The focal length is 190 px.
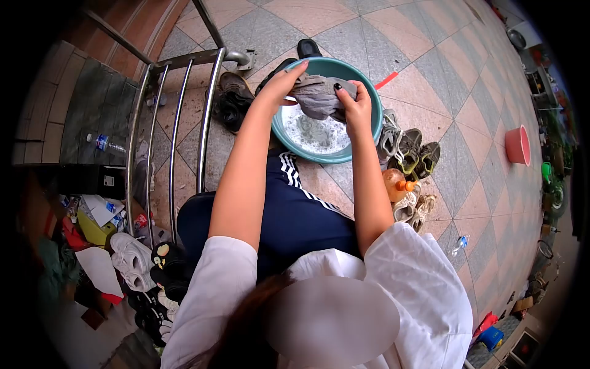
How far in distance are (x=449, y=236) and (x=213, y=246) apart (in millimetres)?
1268

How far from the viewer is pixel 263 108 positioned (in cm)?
26.9

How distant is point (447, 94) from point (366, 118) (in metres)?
1.136

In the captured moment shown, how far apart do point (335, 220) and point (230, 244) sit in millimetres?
234

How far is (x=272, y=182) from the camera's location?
0.363 meters

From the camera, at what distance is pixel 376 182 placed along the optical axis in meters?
0.328

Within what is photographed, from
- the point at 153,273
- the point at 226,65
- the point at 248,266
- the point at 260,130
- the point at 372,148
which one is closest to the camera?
the point at 248,266

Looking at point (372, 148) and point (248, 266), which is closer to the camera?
point (248, 266)

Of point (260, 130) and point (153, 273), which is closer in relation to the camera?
point (260, 130)

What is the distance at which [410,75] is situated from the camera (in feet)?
2.576

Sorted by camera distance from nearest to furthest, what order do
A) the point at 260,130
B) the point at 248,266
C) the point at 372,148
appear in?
1. the point at 248,266
2. the point at 260,130
3. the point at 372,148

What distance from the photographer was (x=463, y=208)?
2.885ft

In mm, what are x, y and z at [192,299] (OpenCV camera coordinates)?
(-118, 121, 165)

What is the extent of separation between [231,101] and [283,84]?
48.3 centimetres

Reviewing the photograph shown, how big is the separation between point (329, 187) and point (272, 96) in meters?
0.556

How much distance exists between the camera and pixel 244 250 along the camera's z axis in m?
0.233

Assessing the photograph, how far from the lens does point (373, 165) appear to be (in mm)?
324

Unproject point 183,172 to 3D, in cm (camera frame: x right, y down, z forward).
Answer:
(-51.7, -9.3, 74.3)

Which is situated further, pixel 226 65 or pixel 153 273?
pixel 226 65

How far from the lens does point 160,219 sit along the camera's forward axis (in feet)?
2.456

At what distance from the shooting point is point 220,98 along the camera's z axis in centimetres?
66.4

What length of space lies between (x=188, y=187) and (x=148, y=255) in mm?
362

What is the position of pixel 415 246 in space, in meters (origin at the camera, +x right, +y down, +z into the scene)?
(0.168, 0.075, 0.220)
